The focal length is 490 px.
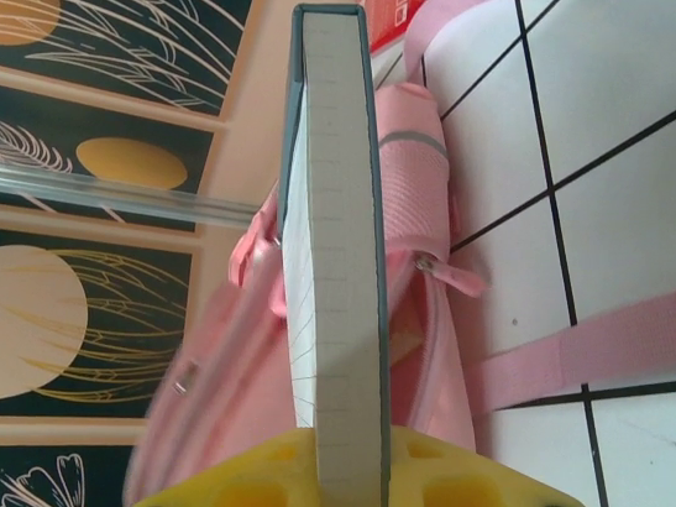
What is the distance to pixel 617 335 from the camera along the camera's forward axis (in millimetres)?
197

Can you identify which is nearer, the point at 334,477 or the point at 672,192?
the point at 334,477

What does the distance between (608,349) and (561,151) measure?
99 mm

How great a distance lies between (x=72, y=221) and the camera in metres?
0.882

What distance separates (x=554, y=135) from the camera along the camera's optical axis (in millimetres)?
247

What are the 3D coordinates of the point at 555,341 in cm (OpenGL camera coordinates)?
(10.2, -4.2, -22.6)

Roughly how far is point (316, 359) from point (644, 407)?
0.553 ft

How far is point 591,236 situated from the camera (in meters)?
0.216

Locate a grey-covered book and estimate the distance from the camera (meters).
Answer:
[333, 220], 0.075 meters

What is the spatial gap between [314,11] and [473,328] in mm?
230

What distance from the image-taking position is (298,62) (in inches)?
3.39

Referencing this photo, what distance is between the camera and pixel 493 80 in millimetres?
301

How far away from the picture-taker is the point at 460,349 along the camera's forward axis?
294mm

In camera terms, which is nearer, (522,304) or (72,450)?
(522,304)

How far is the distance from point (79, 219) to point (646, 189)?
35.95 inches

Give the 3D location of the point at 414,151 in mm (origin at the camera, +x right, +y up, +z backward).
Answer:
(46, 61, -298)

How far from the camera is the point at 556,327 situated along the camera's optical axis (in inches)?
8.92

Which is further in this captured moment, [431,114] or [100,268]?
[100,268]
